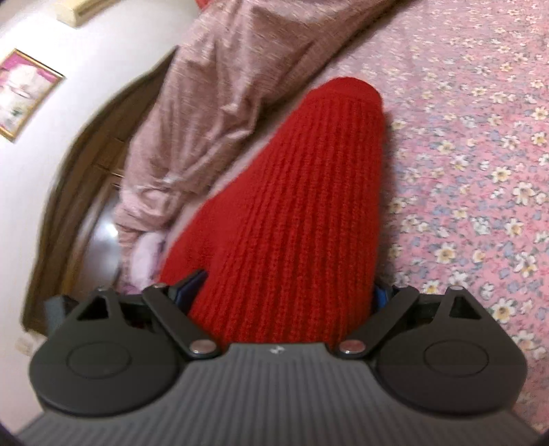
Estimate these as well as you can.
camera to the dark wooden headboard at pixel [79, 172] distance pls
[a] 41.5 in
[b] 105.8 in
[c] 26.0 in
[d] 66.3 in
[a] 41.5 in
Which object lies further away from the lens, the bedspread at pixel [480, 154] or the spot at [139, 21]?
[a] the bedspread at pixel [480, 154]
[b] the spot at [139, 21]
[b] the spot at [139, 21]
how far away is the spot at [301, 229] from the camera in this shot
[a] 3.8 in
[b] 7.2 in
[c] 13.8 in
[a] 3.8 in
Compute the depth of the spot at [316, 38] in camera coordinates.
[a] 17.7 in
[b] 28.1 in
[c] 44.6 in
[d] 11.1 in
[d] 11.1 in
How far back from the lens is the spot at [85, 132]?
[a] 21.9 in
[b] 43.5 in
[b] 43.5 in
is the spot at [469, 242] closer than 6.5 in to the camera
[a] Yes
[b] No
[a] Yes
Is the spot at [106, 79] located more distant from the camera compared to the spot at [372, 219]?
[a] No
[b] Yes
[b] Yes
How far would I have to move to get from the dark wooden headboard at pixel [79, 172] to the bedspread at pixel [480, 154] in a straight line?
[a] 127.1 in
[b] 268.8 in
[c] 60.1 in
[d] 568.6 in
[c] 60.1 in
